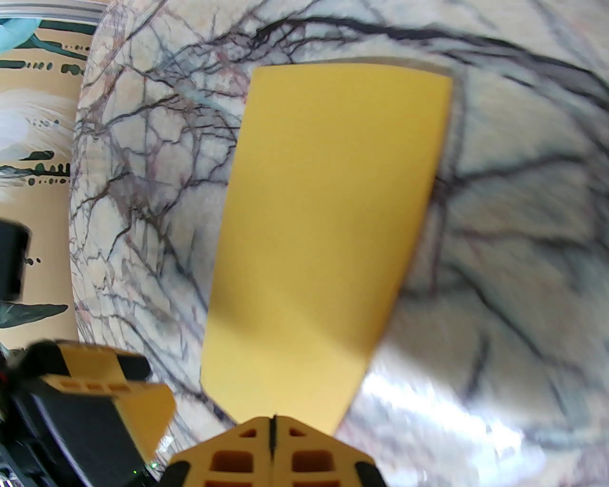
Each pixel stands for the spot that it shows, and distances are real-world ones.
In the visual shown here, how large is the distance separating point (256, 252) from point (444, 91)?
108mm

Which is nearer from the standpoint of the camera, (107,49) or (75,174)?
(107,49)

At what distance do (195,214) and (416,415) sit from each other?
0.15 m

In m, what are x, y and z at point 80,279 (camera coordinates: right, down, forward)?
(-0.299, 0.051, 0.417)

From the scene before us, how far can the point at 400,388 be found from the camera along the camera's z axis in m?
0.11

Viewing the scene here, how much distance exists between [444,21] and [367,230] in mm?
87

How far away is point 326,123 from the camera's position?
119 millimetres

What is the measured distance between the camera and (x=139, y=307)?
10.04 inches

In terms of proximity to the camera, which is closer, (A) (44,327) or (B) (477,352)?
(B) (477,352)

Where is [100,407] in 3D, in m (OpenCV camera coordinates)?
(-0.069, 0.064, 0.099)

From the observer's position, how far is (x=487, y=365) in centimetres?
8.3

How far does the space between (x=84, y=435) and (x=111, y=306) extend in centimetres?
24.4

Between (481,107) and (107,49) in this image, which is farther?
(107,49)

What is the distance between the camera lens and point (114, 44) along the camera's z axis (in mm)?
290

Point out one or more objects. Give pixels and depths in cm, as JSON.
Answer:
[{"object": "sheet", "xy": [323, 229], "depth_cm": 12.5}]

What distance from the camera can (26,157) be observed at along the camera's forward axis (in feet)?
1.33

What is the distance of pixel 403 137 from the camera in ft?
0.32

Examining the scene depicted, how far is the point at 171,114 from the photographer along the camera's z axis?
0.20 meters
